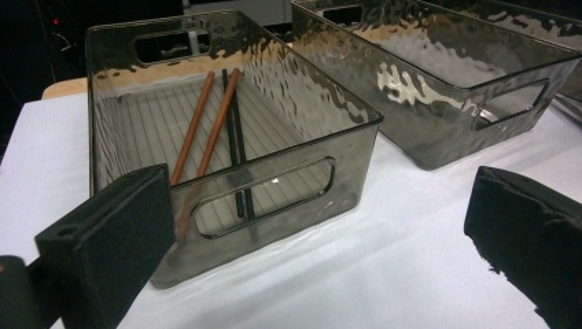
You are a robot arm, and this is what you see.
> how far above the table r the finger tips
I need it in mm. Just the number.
90
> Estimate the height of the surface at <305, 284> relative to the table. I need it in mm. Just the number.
0
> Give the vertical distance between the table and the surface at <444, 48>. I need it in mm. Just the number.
36
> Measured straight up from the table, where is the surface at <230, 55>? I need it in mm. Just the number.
26
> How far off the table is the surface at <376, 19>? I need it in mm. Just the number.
40
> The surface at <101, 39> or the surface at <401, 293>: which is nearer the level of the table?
surface at <401, 293>
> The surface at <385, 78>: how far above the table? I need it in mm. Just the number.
56
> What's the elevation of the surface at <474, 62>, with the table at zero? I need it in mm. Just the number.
35
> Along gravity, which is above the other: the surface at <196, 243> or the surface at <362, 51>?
surface at <362, 51>
